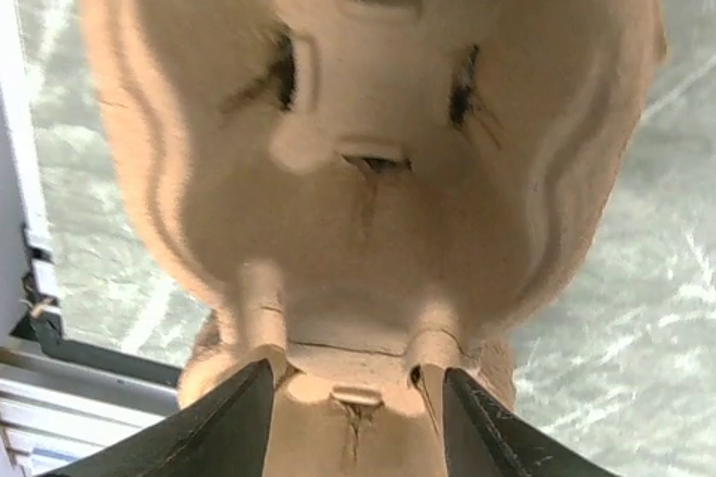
The approach depth from the fingertips to the brown pulp cup carrier is about 1.9 inches.
